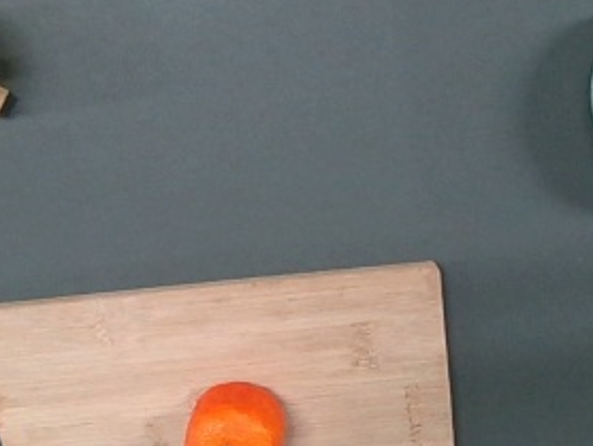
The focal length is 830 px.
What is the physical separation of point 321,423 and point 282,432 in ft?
0.126

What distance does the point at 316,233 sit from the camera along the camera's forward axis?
22.93 inches

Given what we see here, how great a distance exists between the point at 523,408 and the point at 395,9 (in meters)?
0.299

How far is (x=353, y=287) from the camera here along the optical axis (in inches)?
22.64

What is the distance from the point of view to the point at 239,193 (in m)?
0.579

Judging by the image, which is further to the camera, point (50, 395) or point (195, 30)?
point (50, 395)

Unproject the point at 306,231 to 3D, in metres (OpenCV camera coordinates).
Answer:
(0.007, 0.006, 0.582)

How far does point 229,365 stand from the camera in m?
0.588

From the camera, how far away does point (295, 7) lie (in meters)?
0.556

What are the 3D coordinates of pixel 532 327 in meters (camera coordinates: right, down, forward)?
(0.169, 0.075, 0.589)

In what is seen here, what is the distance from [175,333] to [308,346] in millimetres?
94

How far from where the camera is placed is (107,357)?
1.938 feet

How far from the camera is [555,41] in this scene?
21.84 inches

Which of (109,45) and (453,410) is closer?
(109,45)

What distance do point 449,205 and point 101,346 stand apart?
265mm

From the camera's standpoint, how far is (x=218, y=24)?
559 millimetres

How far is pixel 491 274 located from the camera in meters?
0.584

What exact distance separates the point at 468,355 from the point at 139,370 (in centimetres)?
23.5

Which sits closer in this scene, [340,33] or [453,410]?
[340,33]

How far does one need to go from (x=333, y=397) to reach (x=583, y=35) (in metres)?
0.304

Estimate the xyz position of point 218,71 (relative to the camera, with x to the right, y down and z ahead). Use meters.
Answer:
(-0.053, -0.103, 0.565)
